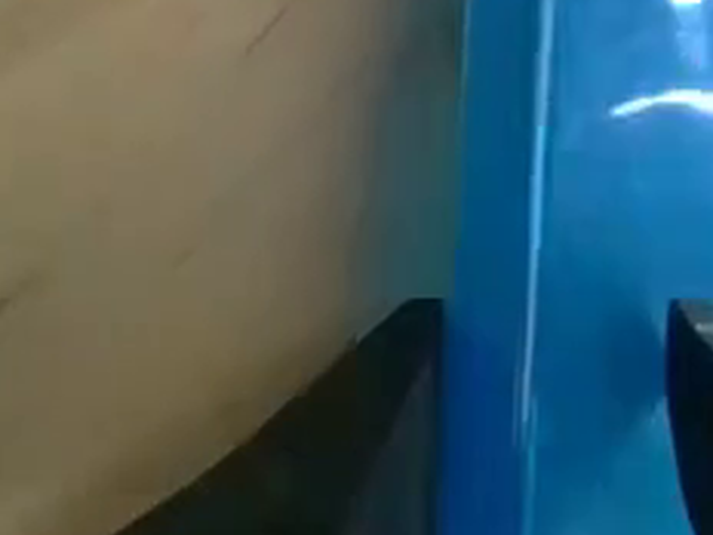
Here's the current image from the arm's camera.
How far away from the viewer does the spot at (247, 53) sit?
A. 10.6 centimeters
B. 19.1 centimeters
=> A
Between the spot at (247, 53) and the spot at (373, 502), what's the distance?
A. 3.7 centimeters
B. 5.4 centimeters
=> B
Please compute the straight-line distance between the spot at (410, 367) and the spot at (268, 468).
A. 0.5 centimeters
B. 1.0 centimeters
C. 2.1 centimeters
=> C
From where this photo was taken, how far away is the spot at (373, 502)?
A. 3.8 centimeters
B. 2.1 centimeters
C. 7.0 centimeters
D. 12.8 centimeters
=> C
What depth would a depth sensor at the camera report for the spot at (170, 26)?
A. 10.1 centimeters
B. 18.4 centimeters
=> A
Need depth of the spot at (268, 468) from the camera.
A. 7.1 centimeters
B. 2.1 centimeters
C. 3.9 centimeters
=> A
